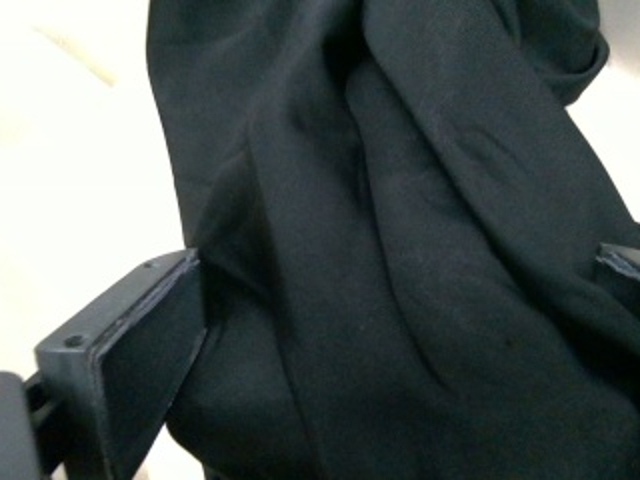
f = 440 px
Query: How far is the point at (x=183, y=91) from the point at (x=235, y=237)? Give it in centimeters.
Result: 5.1 centimeters
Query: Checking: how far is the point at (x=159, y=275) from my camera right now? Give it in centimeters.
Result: 8.3 centimeters
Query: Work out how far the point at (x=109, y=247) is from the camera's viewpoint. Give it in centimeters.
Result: 15.5 centimeters
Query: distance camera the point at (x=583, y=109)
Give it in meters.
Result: 0.128 meters
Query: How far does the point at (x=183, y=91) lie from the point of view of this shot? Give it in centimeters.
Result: 12.5 centimeters
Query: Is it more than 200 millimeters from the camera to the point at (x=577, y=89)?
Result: no
